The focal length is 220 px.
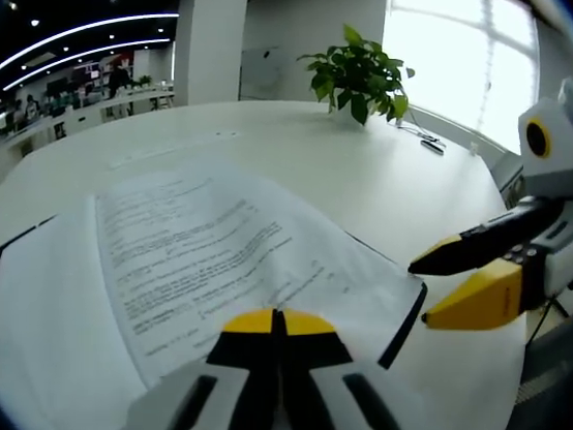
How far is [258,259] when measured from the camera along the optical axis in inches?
5.97

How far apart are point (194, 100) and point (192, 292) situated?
9.036 feet

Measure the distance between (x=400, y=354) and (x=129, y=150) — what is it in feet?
1.638

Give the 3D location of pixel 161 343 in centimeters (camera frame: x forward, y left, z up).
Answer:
(9.0, 6.7, -7.1)

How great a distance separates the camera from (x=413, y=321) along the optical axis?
0.421 feet

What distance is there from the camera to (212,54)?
2.009 meters

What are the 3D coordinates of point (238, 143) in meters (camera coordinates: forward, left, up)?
(0.390, 0.090, 0.136)

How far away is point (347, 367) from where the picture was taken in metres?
0.055

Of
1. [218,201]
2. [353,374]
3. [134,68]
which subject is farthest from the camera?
[134,68]

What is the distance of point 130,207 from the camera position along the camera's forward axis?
0.179 metres

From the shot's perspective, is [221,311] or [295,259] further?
[295,259]

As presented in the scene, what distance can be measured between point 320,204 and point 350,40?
0.748m

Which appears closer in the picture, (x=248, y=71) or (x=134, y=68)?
(x=248, y=71)

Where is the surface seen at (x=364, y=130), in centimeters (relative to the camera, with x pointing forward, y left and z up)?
(66.7, -26.7, 28.4)

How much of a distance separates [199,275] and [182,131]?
0.431 meters

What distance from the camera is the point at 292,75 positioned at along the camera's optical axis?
249.3cm

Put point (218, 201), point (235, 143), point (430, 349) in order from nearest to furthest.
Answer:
point (430, 349), point (218, 201), point (235, 143)

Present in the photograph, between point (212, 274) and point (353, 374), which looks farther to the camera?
point (212, 274)

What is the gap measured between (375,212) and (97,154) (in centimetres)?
52.4

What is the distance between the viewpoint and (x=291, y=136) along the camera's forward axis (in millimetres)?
464

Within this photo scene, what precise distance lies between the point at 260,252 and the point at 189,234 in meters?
0.060

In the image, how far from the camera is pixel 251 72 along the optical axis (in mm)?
2883

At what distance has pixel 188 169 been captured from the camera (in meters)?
0.261
